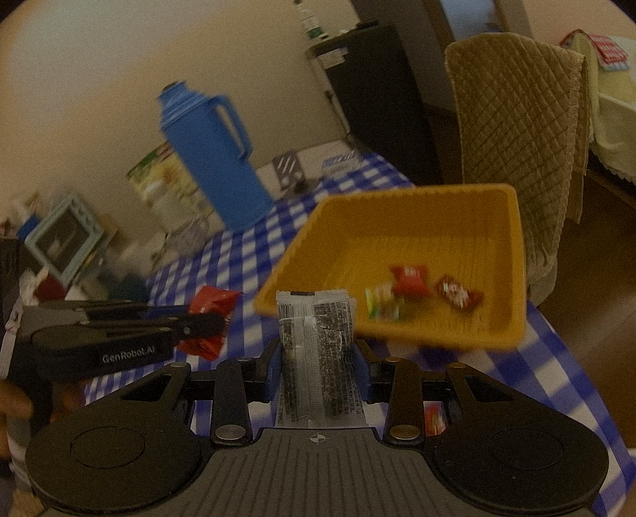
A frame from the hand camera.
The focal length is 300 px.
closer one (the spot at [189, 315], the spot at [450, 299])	The spot at [189, 315].
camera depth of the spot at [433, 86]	239.1 cm.
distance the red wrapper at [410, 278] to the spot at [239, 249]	37.6 cm.
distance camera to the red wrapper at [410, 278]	31.1 cm.
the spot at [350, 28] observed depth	89.0 cm.
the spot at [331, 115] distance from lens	117.7 cm.
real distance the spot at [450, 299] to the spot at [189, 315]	24.8 cm.
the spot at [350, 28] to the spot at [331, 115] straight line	42.1 cm.
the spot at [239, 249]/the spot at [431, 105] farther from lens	The spot at [431, 105].
